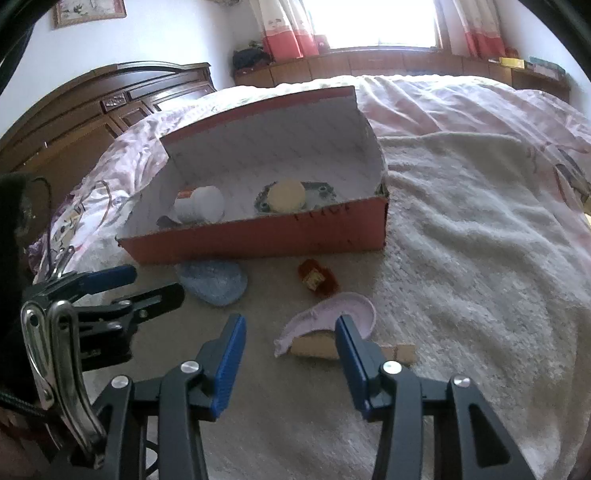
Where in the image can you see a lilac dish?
(330, 313)

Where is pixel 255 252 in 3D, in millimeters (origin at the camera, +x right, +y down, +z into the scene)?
(-34, 11, 203)

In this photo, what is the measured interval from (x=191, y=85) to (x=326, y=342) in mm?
1964

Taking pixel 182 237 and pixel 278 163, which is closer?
pixel 182 237

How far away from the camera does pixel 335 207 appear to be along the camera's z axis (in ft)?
0.520

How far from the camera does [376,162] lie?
216 millimetres

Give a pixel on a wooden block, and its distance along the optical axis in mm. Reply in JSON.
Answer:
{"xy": [314, 346], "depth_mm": 138}

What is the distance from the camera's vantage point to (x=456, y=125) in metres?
0.281

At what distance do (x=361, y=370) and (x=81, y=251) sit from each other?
0.520 meters

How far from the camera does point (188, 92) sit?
139.7cm

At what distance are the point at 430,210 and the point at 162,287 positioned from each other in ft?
0.748

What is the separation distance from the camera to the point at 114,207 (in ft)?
1.528

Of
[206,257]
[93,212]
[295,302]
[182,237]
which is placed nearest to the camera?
[295,302]

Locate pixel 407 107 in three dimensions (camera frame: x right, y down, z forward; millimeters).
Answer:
(196, -236, 349)

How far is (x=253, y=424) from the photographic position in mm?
119

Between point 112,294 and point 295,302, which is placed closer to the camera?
point 295,302

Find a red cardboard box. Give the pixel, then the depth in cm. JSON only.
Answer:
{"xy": [258, 240], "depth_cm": 19.0}

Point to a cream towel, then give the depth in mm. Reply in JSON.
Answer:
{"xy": [476, 245], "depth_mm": 159}

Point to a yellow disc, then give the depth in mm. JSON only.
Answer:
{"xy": [286, 193], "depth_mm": 194}

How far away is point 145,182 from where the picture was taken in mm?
464

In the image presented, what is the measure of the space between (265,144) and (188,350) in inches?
10.12

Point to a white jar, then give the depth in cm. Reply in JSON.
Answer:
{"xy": [202, 203], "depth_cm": 23.3}

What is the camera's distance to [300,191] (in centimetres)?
19.1
